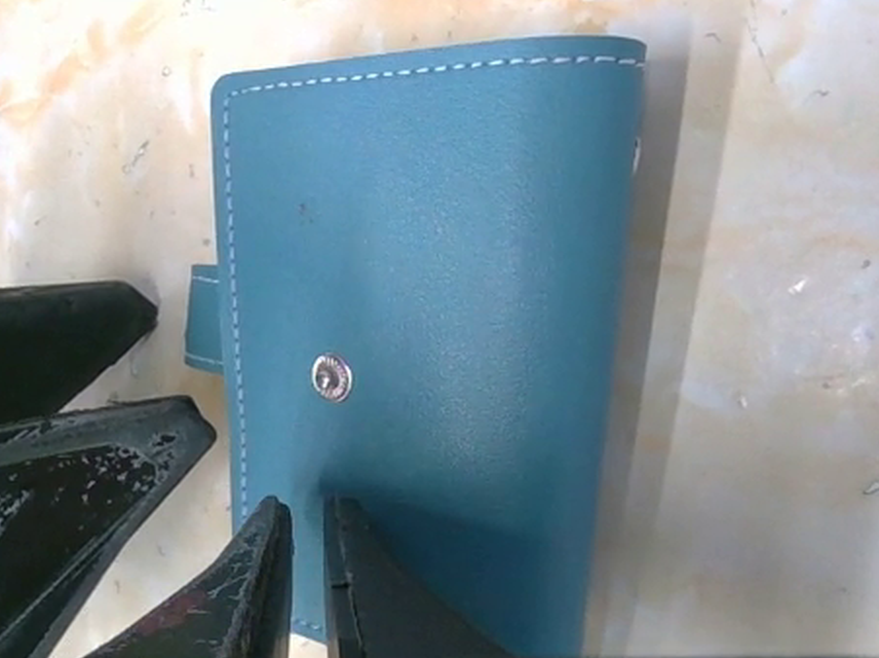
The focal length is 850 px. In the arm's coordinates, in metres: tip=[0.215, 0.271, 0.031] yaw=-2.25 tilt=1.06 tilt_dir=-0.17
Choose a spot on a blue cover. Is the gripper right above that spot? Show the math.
Blue cover: at (421, 182)
Where the gripper would land: (324, 511)
Error right in the image: about 0.027 m
Error up in the image: about 0.053 m
Image right, in the arm's axes = (cos(yaw), sin(yaw)) = (cos(-2.25), sin(-2.25)) = (-0.628, -0.778)
Image up, in the arm's axes = (-sin(yaw), cos(yaw)) = (0.778, -0.628)
Move = error right * image right + error up * image up = 0.027 * (-0.628, -0.778) + 0.053 * (0.778, -0.628) = (0.024, -0.054) m
Goal = tip + move = (0.215, 0.271) + (0.024, -0.054) = (0.239, 0.217) m
Length of the move = sqrt(0.024^2 + (-0.054)^2) = 0.059 m
Lined up (within 0.02 m)? 0.059 >= 0.02, so no
